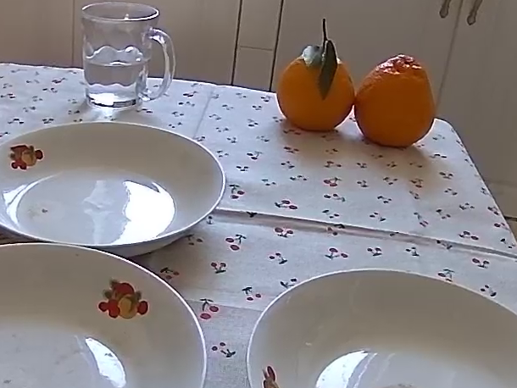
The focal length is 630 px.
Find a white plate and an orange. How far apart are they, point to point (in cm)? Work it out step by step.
White plate: pixel (373, 369), depth ≈ 33.8 cm
Orange: pixel (397, 106), depth ≈ 59.0 cm
Offset across the image ≈ 22.8 cm
Depth offset = 59.0 - 33.8 = 25.2 cm
Straight-line distance = √(offset across the image² + depth offset²) = √(22.8² + 25.2²) = 34.0 cm
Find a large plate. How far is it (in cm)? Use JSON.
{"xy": [109, 186], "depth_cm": 47.0}
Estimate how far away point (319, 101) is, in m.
0.593
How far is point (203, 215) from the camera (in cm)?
41.9
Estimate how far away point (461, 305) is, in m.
0.364
